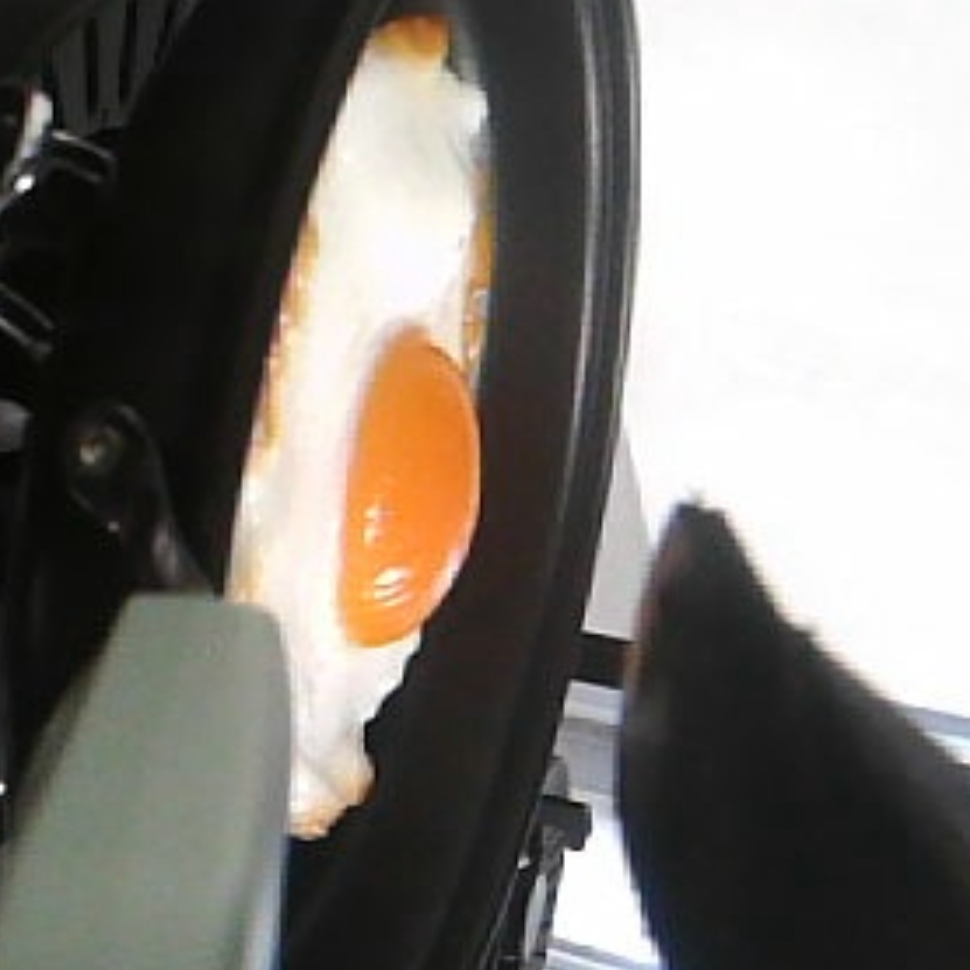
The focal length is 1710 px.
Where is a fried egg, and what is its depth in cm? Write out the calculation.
Pixel: (376, 418)
Endpoints: (324, 830), (405, 22)
Apparent size = sqrt((405 - 324)^2 + (830 - 22)^2) = 812 px
Actual size ≈ 11.2 cm
Distance from the camera = focal length * actual size / apparent size = 1710 * 11.2 / 812 = 23.6 cm
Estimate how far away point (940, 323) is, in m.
0.672
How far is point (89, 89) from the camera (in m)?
0.222
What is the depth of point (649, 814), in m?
0.111
